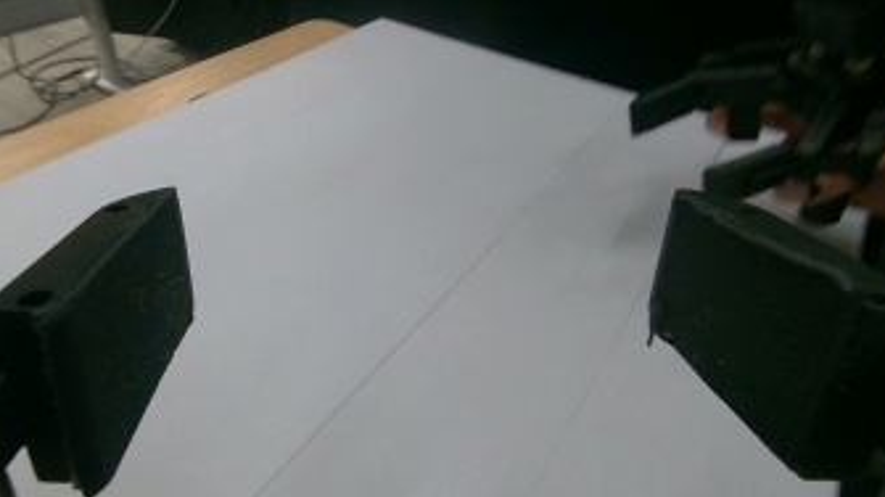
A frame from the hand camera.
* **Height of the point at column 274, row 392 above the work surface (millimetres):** 0
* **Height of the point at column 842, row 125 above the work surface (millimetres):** 105
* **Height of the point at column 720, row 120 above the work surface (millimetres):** 75
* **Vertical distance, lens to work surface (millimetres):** 225
